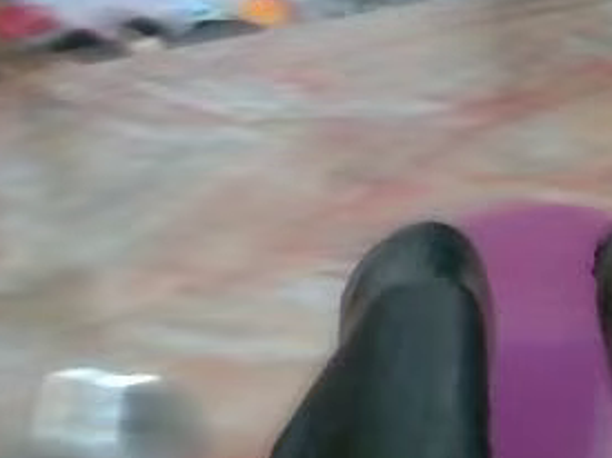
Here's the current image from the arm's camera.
- If I'm looking through this camera, how far away is the spot at pixel (212, 56), in m?
- ~0.912 m
- i need the depth for the spot at pixel (43, 287)
(in m)
- ~0.459 m
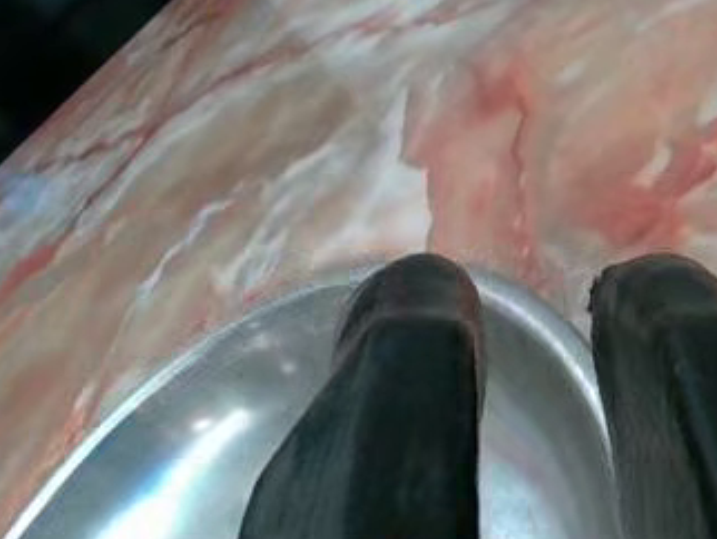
- If I'm looking through this camera, how far away is the spot at pixel (36, 417), in m?
- ~0.399 m
- i need the depth for the spot at pixel (139, 433)
(in m)
- ~0.244 m
